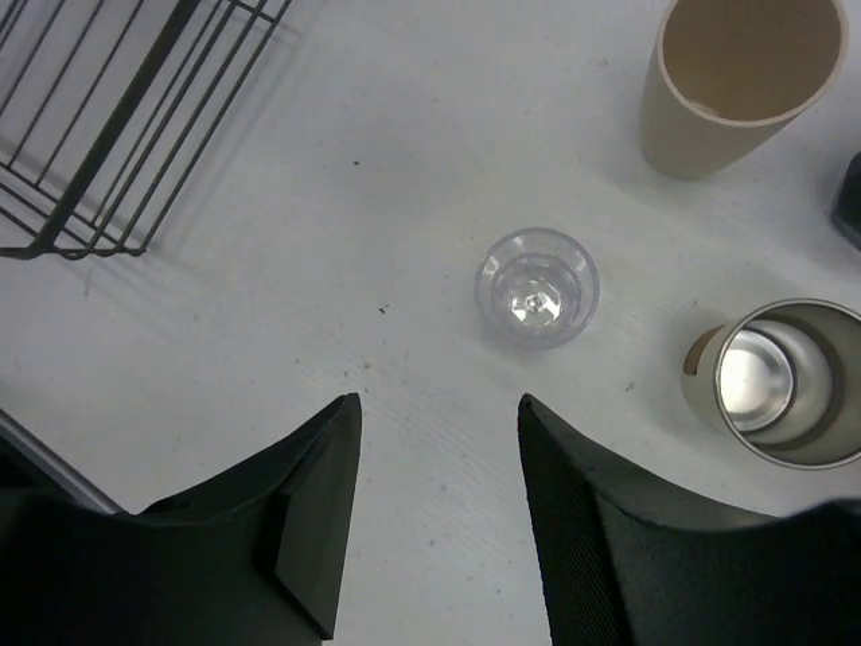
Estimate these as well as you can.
Q: Which way, right or left, should the robot turn its wrist to bring the beige tumbler seen at (740, 81) to the middle of the picture?
A) right
B) left
A: A) right
Q: Would the steel-lined cup seen at (774, 384) have a smaller row number than the beige tumbler seen at (740, 81) in an image array where row 0 is the top?
A) no
B) yes
A: A) no
Q: During a left-to-right gripper sweep in the camera's view, is the beige tumbler seen at (740, 81) reached after or before the gripper's present spot?
A) after
B) before
A: A) after
